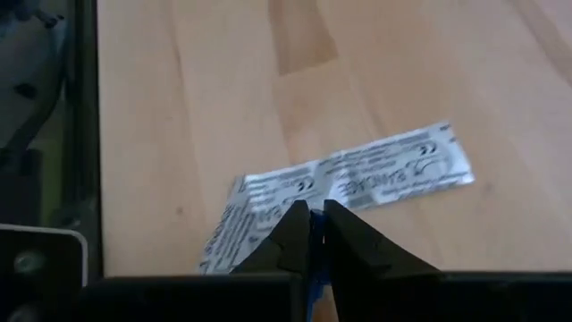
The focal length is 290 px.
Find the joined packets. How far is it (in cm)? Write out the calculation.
Position in the image: (353, 182)
Edge pixels: (213, 232), (456, 141)
Size in pixels = sqrt((456 - 213)**2 + (232 - 141)**2) = 259 px
Physical size ~ 11.0 cm
Distance = focal length * physical size / size in pixels = 290 * 11.0 / 259 = 12.3 cm
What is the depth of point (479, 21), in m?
0.138
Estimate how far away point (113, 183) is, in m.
0.144
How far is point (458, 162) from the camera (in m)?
0.118
